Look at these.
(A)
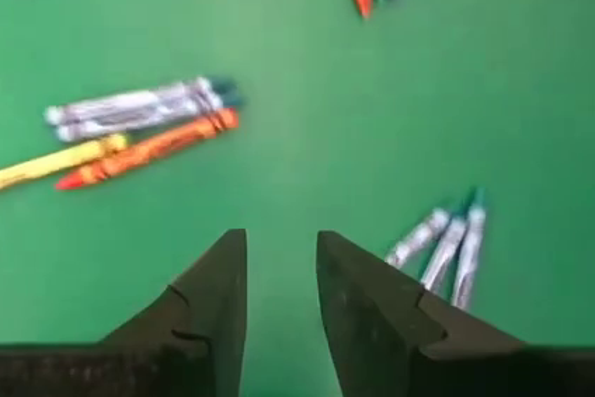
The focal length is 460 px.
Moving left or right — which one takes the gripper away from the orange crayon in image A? right
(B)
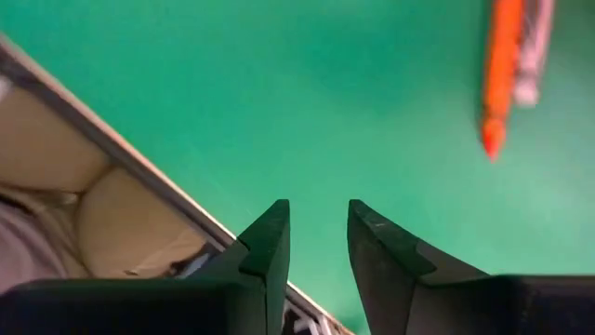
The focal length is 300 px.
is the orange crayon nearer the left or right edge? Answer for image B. right
